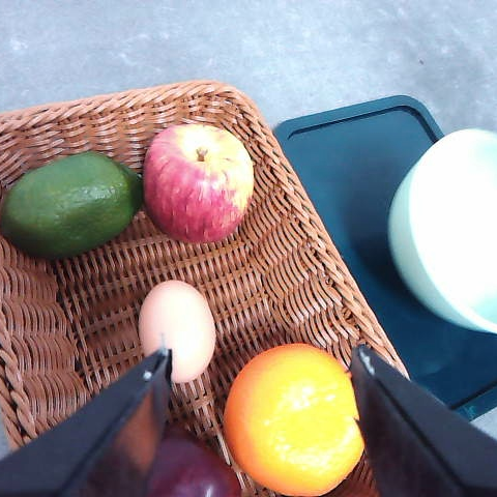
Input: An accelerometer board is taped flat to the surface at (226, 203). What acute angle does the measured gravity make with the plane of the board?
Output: 29°
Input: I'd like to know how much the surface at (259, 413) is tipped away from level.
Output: 29°
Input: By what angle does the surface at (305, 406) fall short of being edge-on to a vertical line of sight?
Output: 82°
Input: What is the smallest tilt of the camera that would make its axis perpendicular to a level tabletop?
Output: 28°
